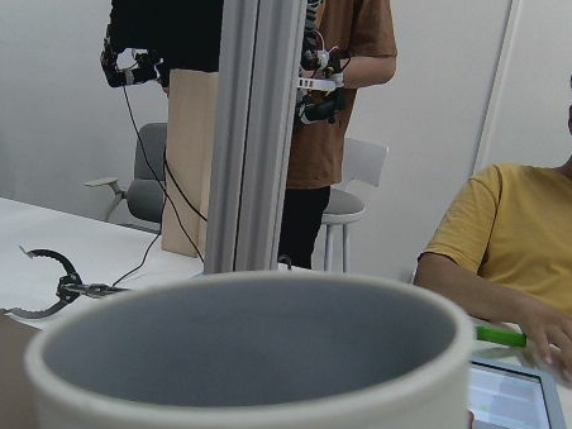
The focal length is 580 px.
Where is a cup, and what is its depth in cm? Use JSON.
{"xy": [257, 411], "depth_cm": 8.4}
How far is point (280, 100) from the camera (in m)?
0.468
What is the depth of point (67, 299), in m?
0.958
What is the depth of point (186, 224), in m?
1.282
